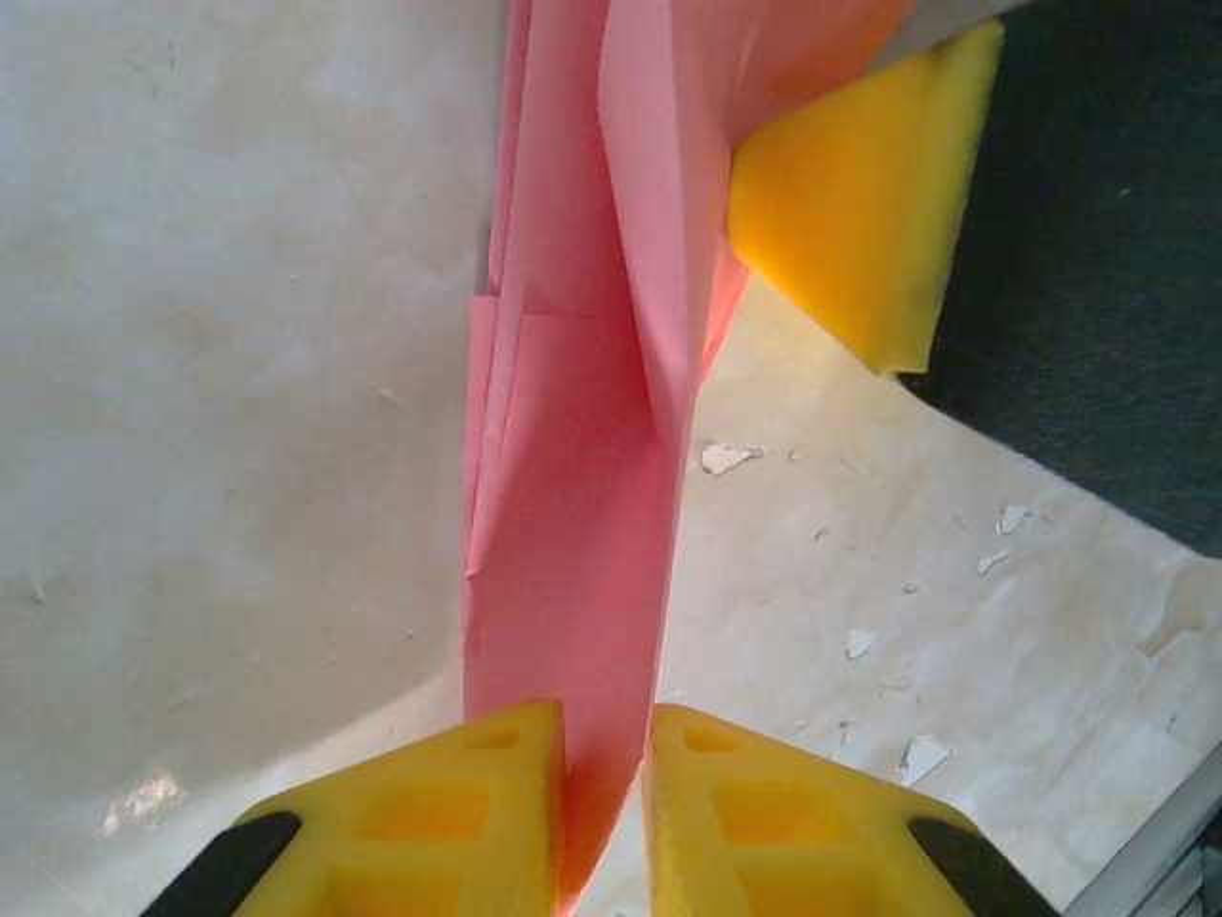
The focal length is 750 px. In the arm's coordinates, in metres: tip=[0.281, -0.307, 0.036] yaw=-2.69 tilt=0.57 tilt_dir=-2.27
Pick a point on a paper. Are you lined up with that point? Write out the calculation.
Paper: at (575, 480)
Going straight down, the gripper lands at: (604, 739)
Offset right in the image: about 0.005 m (measured parallel to the ground, though from here the point appears left of the landing spot)
Offset up in the image: about 0.029 m
Image right, in the arm's axes = (cos(yaw), sin(yaw)) = (cos(-2.69), sin(-2.69)) = (-0.900, -0.436)
Image up, in the arm's axes = (-sin(yaw), cos(yaw)) = (0.436, -0.900)
Move = offset right * image right + offset up * image up = 0.005 * (-0.900, -0.436) + 0.029 * (0.436, -0.900) = (0.008, -0.028) m
Target = tip + move = (0.281, -0.307) + (0.008, -0.028) = (0.289, -0.335) m
Distance to move = sqrt(0.008^2 + (-0.028)^2) = 0.029 m
Lined up (within 0.02 m)? 0.029 >= 0.02, so no
